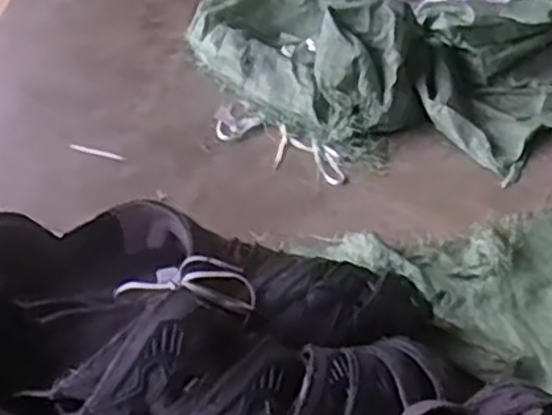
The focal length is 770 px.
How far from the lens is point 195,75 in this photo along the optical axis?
1.607 m

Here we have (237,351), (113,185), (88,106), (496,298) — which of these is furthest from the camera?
(88,106)

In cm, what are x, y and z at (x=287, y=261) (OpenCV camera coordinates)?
(1.4, 6.5, 93.4)

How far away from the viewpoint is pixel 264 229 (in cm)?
120.3

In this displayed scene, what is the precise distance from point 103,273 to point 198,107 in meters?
0.601

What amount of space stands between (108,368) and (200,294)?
143mm

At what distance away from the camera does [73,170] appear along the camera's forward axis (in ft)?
4.496

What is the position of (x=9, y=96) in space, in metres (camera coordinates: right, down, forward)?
(-0.526, -0.219, 1.528)

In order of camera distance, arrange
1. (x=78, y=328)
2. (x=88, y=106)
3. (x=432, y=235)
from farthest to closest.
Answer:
(x=88, y=106) → (x=432, y=235) → (x=78, y=328)

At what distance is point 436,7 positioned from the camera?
1535 millimetres

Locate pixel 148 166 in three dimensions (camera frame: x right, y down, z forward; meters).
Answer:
(-0.225, -0.072, 1.359)

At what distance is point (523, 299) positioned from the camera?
1063 mm

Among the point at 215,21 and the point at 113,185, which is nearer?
the point at 113,185

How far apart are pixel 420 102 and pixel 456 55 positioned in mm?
157

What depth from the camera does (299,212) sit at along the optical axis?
1.234 m

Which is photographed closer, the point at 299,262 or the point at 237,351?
the point at 237,351

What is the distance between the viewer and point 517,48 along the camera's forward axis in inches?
59.49

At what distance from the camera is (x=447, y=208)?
49.32 inches

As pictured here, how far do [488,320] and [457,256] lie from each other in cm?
11.8

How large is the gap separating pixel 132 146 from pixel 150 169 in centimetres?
8.6

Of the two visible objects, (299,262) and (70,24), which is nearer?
(299,262)

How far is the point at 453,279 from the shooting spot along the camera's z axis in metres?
1.095

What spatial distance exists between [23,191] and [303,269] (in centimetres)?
67.9
